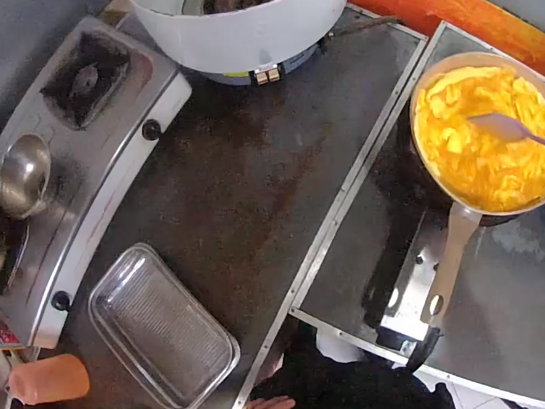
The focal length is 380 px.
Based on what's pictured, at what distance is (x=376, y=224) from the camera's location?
732 mm

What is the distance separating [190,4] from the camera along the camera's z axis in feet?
2.598

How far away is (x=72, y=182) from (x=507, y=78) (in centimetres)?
88.3

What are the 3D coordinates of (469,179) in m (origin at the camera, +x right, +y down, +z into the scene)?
(0.316, -0.037, 0.556)

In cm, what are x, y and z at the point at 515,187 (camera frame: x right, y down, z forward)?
(39.6, -2.1, 53.8)

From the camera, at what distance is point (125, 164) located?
2.467ft

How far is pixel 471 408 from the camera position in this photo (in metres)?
1.257

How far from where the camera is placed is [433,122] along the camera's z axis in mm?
584

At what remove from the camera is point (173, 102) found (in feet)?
2.579

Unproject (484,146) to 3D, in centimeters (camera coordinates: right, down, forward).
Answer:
(34.8, -9.2, 55.6)

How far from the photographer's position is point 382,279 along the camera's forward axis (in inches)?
28.04

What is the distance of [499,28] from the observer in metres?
0.821

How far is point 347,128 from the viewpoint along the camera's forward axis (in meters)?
0.785

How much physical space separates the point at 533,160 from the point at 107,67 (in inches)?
35.31
